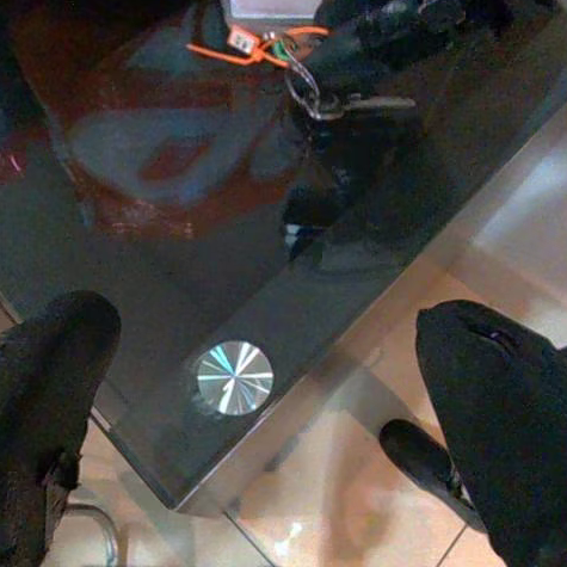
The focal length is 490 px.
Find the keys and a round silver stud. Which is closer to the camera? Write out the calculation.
Keys: at (320, 96), depth ≈ 24.7 cm
Round silver stud: at (234, 378), depth ≈ 19.3 cm
Comparison: 19.3 < 24.7
Closer to the camera: round silver stud
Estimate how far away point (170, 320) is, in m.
0.204
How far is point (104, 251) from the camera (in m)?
0.219
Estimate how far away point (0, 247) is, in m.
0.224
